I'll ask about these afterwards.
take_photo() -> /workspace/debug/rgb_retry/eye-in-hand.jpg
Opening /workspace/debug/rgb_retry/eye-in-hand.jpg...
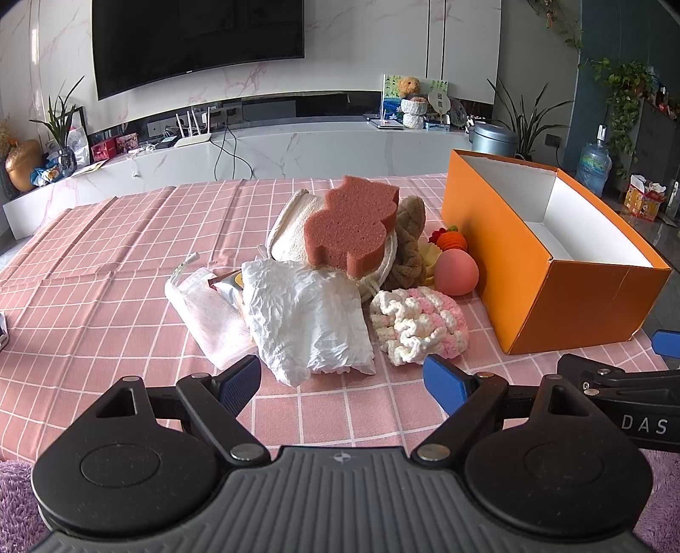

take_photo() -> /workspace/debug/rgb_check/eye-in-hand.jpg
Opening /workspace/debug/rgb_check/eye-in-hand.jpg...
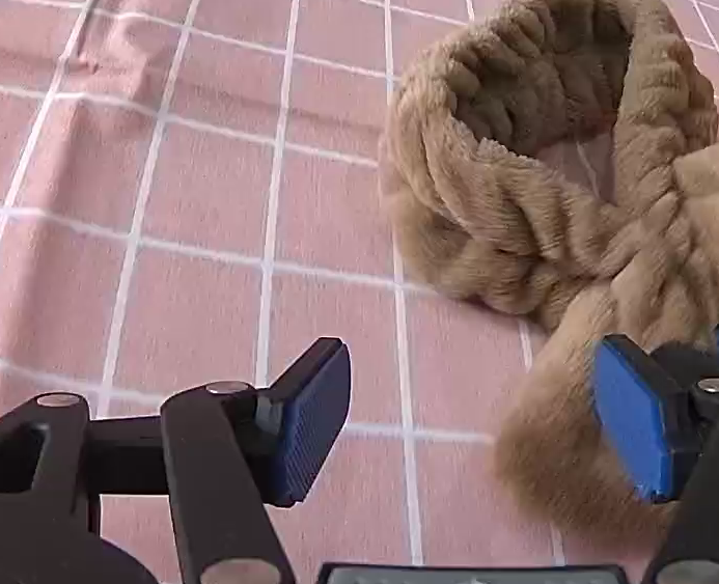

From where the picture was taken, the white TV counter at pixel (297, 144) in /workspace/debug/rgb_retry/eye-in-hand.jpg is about 1456 millimetres away.
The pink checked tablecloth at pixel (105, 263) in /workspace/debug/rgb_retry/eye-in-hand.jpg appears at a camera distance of 399 millimetres.
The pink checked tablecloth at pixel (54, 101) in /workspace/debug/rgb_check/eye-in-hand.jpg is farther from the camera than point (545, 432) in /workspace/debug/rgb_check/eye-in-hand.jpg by 34 millimetres.
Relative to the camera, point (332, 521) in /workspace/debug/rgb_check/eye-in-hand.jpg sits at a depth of 182 millimetres.
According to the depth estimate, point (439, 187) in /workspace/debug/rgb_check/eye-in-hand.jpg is 210 millimetres from the camera.
